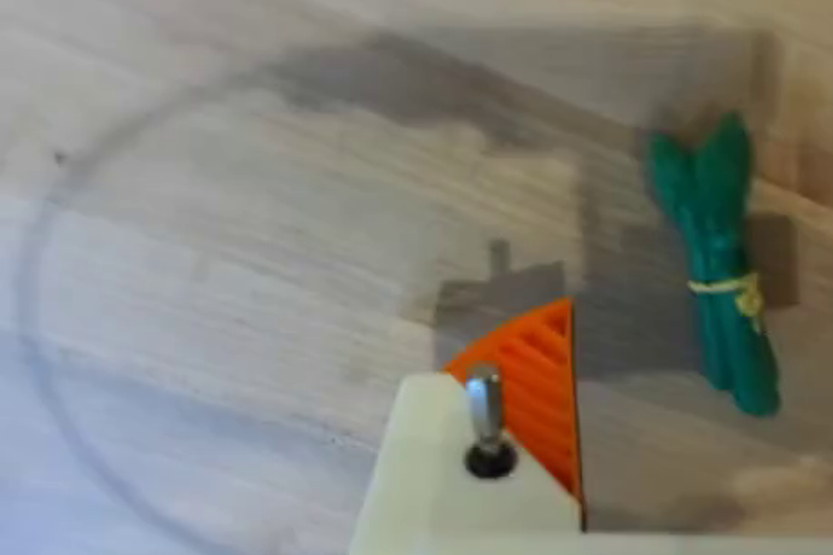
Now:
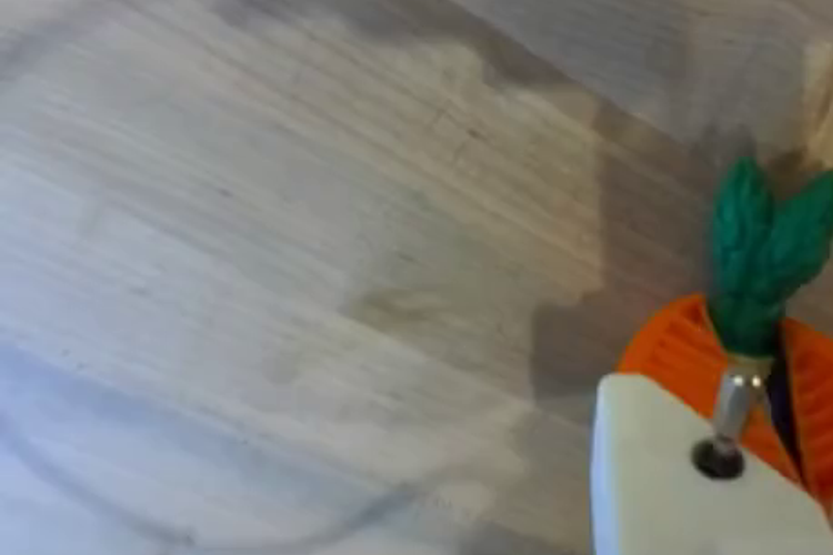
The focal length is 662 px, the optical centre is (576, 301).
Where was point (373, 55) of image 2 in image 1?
[398, 104]
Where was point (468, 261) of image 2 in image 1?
[494, 257]
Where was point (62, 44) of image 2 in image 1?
[169, 135]
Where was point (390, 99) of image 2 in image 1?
[415, 136]
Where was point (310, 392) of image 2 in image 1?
[380, 389]
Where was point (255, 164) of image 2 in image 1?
[318, 204]
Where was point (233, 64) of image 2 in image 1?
[294, 129]
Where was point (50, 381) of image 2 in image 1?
[173, 408]
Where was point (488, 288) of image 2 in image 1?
[513, 278]
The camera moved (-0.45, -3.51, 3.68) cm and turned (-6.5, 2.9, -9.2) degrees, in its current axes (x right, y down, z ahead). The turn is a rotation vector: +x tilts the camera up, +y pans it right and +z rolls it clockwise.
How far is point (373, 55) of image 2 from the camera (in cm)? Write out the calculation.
In image 1: (398, 104)
Lens distortion: small
With the camera's turn undone = (398, 104) rotated by (6.5, -2.9, 9.2) degrees = (395, -15)
Disparity in y = -15 - 55 = -70 px
Pixels from centre = -15 - 301 = -316 px
Depth = (focal length * move down - pixels from centre * move ahead) / disparity = (662 * (-3.51) - (-316) * 3.68) / (-70) = (-2323.62 - (-1162.88)) / (-70) = -1160.74 / (-70) = 16.6 cm
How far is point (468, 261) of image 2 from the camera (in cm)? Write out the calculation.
In image 1: (494, 257)
Lens distortion: small
With the camera's turn undone = (494, 257) rotated by (6.5, -2.9, 9.2) degrees = (473, 165)
Disparity in y = 165 - 261 = -96 px
Pixels from centre = 165 - 301 = -136 px
Depth = (focal length * move down - pixels from centre * move ahead) / disparity = (662 * (-3.51) - (-136) * 3.68) / (-96) = (-2323.62 - (-500.48)) / (-96) = -1823.14 / (-96) = 19.0 cm
